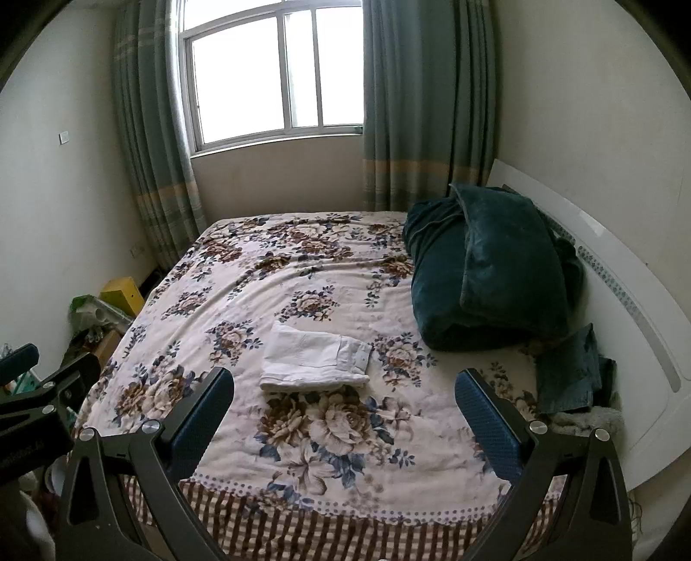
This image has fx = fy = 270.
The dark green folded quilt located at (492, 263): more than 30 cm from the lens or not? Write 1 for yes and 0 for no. 1
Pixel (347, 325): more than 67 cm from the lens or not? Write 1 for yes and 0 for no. 1
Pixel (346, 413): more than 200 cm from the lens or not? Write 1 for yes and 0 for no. 0
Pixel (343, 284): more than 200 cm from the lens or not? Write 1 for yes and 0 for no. 0
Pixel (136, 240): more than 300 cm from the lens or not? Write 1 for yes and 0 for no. 0
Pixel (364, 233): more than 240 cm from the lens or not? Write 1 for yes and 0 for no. 0
